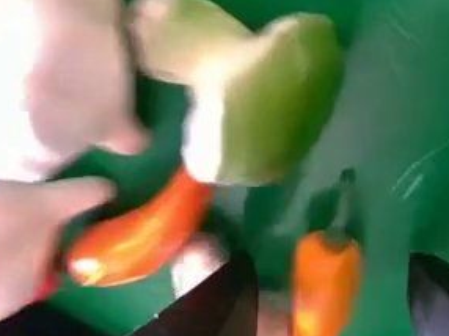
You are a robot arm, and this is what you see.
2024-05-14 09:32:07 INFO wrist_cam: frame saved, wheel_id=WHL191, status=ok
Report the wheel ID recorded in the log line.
WHL191
How wide is the glossy orange chili located at (135,234), so I know how far to open the claw? Tell me briefly.
Somewhere near 13 mm.
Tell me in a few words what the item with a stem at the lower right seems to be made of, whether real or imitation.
Vegetable flesh, or an imitation of it
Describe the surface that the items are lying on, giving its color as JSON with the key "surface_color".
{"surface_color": "green"}
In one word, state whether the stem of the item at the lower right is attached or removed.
Attached
